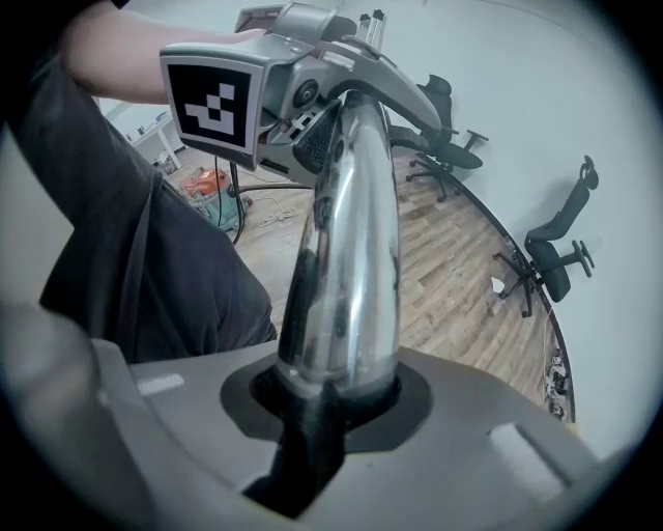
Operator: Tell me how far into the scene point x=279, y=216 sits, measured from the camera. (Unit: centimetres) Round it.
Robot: 112 cm.
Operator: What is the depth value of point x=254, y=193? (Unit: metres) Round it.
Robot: 1.24 m.
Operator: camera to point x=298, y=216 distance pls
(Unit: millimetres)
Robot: 1126 mm.
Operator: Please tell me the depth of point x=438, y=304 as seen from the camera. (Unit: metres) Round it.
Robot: 0.86 m.
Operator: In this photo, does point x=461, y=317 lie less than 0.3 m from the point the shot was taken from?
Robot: Nope.
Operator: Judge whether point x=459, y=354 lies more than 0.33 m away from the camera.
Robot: Yep.
